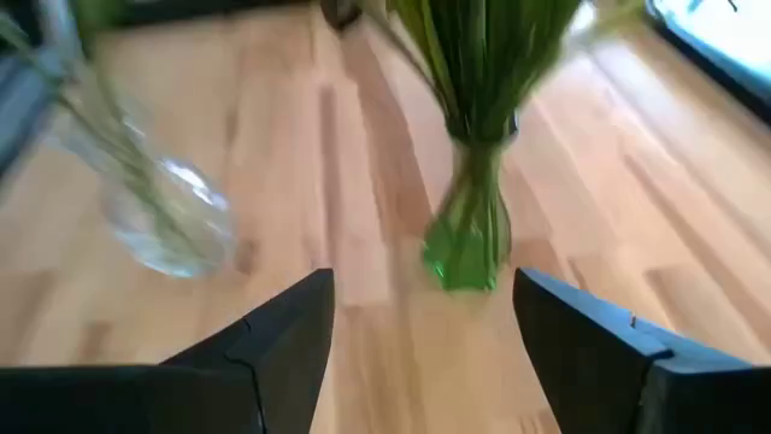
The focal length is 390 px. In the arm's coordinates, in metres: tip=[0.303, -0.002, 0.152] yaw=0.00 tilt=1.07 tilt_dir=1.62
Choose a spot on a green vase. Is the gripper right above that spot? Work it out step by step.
Green vase: at (468, 246)
Spot straight below the gripper: (435, 424)
Error right in the image ≈ 0.027 m
Error up in the image ≈ 0.095 m
Image right, in the arm's axes = (cos(yaw), sin(yaw)) = (cos(0.00), sin(0.00)) = (1.000, 0.000)
Image up, in the arm's axes = (-sin(yaw), cos(yaw)) = (0.000, 1.000)
Move = error right × image right + error up × image up = 0.027 × (1.000, 0.000) + 0.095 × (0.000, 1.000) = (0.027, 0.095) m
New position = tip + move = (0.303, -0.002) + (0.027, 0.095) = (0.330, 0.093) m
Distance to move = √(0.027² + 0.095²) = 0.099 m
Lined up (within 0.02 m)? 0.099 ≥ 0.02, so no
